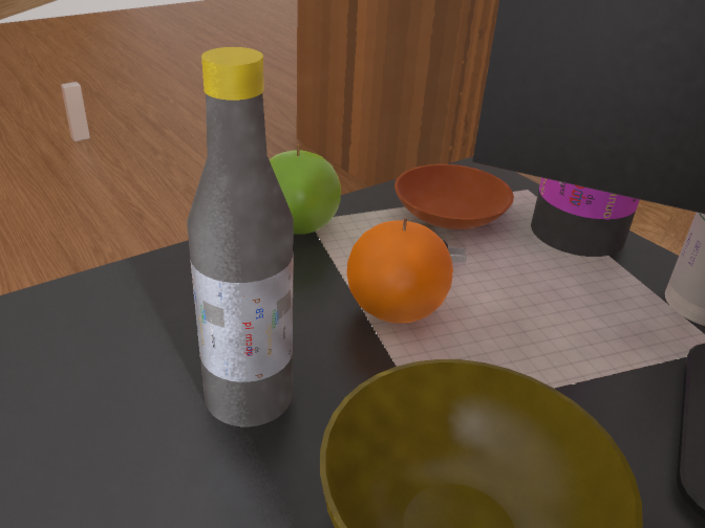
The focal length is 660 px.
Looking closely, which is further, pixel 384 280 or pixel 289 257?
pixel 384 280

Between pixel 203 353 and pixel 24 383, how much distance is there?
0.461 ft

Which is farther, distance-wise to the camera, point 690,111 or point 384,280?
point 384,280

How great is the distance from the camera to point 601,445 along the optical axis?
0.364 meters

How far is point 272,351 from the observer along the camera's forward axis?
40.1 centimetres

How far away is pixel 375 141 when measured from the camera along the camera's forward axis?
2.376m

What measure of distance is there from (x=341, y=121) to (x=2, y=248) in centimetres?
125.6

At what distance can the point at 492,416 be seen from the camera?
40.8 centimetres

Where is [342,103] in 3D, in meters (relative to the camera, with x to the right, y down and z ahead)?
(-0.038, -0.598, 2.471)

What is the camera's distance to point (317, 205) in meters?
0.587

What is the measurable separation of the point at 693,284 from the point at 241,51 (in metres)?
0.403

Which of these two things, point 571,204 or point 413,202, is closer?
point 571,204

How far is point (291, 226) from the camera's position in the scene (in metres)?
0.372

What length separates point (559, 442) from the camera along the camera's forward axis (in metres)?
0.387

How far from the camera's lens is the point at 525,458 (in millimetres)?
397

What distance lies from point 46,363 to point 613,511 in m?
0.375

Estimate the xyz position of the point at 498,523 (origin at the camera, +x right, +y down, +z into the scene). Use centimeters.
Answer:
(8.2, 14.5, 37.6)
